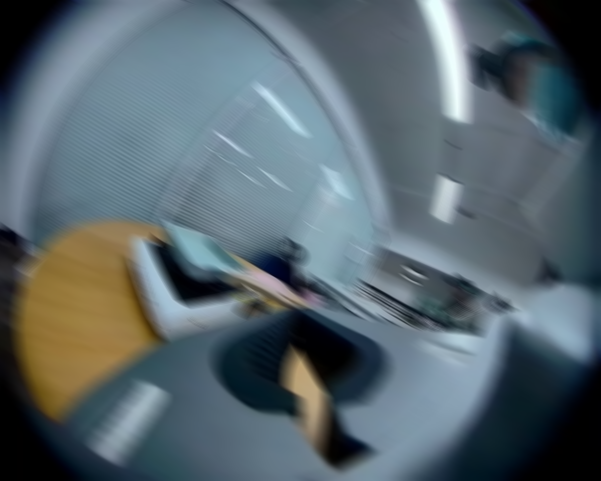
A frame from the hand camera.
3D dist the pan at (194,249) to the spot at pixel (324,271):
191 cm.
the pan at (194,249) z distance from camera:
33 cm.
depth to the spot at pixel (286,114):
93 cm.
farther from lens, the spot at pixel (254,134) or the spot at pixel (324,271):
The spot at pixel (324,271).
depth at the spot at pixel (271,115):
86 cm.
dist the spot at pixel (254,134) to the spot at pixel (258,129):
6 cm.
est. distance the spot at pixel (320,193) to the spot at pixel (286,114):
83 cm.
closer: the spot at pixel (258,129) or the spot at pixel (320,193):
The spot at pixel (258,129).
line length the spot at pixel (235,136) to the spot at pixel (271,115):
35 cm.
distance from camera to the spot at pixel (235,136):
78 cm.
